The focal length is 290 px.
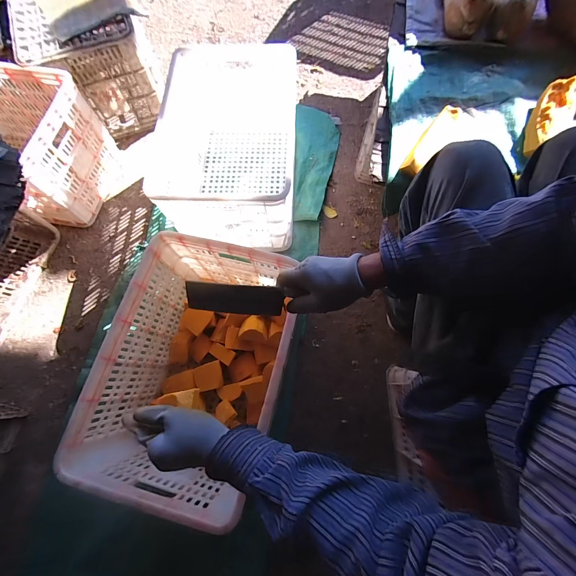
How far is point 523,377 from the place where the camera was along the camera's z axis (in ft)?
0.93

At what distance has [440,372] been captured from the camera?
378 mm

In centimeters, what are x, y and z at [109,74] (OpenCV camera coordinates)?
(-57.1, -68.1, 92.4)

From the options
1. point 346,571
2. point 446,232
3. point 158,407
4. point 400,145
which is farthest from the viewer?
point 400,145

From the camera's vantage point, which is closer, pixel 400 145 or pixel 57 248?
pixel 400 145

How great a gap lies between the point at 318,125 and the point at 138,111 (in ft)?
2.20

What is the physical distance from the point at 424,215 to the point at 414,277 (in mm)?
181

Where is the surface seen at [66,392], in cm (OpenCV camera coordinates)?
(-64.9, 30.5, 84.6)

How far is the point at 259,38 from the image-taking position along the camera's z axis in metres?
1.27

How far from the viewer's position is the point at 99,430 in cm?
61.3

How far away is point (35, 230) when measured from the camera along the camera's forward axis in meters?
0.96

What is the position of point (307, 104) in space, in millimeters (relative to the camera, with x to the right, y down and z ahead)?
(76, -726, 1143)

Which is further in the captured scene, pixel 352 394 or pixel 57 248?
pixel 57 248

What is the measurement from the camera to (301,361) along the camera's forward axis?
83.1 cm

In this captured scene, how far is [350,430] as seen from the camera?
774 millimetres

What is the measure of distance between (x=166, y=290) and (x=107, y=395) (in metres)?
0.26

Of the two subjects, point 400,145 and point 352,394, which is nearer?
point 400,145

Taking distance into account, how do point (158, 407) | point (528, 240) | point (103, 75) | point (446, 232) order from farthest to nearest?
point (103, 75) → point (158, 407) → point (446, 232) → point (528, 240)

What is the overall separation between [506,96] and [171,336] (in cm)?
106.4

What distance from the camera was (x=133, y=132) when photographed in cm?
112.2

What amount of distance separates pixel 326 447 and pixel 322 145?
0.99m

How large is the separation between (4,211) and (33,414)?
56.4 centimetres

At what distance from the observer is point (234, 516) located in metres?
0.50
